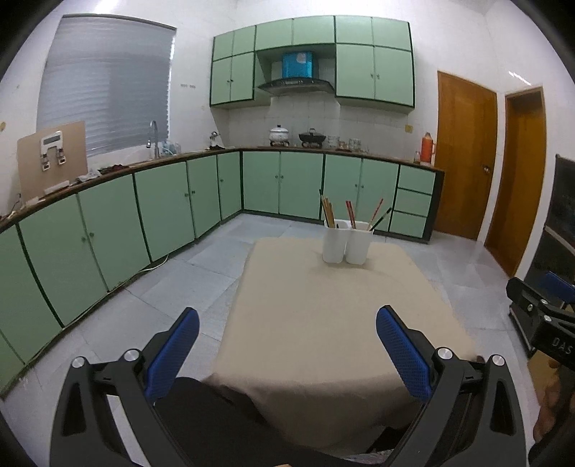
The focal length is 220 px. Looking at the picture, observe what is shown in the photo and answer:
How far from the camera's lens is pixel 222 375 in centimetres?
33.7

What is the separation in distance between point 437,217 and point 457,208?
30.5 centimetres

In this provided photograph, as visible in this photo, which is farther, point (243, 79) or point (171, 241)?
point (243, 79)

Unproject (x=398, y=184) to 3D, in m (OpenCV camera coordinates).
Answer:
(1.050, -0.570, 1.850)

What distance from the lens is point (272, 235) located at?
6.772 feet

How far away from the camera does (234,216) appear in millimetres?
2526

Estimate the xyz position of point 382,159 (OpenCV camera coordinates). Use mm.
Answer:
(891, -791, 1809)

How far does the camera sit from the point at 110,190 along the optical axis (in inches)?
39.66

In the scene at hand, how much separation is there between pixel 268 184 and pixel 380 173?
3.831 ft

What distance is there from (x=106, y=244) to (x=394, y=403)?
61.93 inches

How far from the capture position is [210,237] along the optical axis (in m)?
2.007

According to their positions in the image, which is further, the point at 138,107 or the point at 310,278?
the point at 138,107

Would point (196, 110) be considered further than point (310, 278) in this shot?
Yes

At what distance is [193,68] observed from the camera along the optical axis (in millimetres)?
1779

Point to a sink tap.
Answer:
[155,138]

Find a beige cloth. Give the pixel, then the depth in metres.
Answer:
[331, 316], 0.482 metres

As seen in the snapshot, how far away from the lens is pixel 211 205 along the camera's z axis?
2004 millimetres

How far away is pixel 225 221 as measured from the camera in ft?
7.754

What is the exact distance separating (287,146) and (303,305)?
2.061 metres
